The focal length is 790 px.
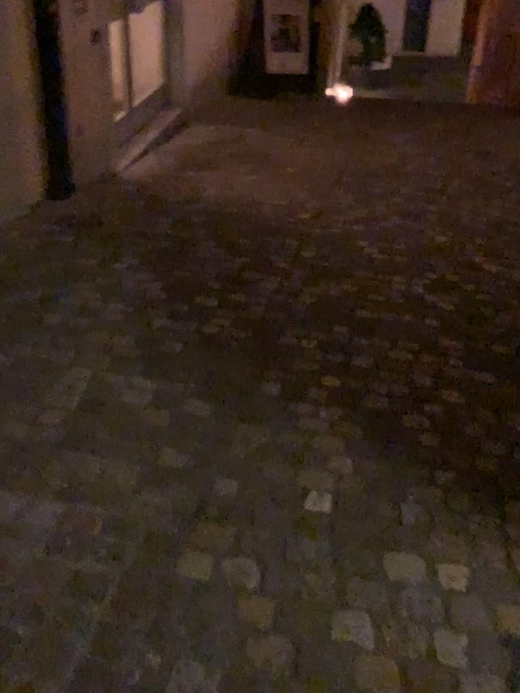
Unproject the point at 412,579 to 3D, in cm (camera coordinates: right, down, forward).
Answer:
(35, 53, 185)

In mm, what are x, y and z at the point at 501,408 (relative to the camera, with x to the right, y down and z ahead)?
(804, 206, 2629)

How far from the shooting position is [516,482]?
223cm

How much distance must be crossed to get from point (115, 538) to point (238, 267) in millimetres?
1988

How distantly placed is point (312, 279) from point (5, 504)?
2019mm

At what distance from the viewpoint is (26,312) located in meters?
3.01

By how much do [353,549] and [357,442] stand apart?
500 mm

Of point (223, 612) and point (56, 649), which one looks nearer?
point (56, 649)

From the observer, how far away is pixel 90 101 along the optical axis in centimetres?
468

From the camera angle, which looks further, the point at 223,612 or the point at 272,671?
the point at 223,612

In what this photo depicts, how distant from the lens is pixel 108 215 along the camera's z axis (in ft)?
14.1

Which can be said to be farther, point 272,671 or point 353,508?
point 353,508

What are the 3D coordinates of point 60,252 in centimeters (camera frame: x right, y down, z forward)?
(-93, -44, 368)

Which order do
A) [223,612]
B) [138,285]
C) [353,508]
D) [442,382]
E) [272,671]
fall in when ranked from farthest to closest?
[138,285] → [442,382] → [353,508] → [223,612] → [272,671]

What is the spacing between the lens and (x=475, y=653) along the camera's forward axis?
1.65 metres

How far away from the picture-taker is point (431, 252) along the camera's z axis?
4.14 meters

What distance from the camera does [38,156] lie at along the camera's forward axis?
14.1ft

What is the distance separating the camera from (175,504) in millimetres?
2054

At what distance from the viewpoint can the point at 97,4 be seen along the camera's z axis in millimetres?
4535

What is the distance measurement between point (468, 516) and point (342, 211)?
2.92 meters

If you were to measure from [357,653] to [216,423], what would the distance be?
94 cm

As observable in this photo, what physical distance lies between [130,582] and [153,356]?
43.3 inches

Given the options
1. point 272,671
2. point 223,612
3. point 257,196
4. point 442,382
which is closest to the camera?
point 272,671
